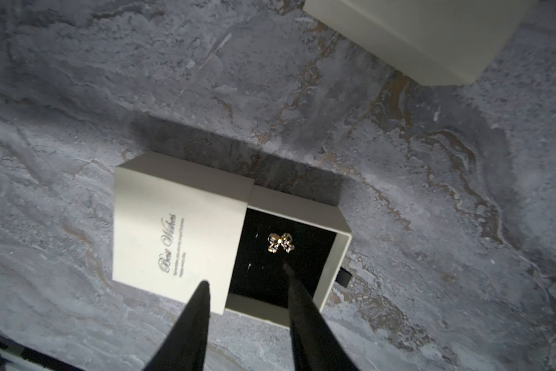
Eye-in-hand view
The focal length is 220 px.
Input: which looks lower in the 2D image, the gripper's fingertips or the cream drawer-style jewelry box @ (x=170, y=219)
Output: The gripper's fingertips.
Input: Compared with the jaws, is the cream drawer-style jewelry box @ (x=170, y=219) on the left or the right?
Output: Left.
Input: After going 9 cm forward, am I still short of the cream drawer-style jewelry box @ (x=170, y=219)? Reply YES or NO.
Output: NO.
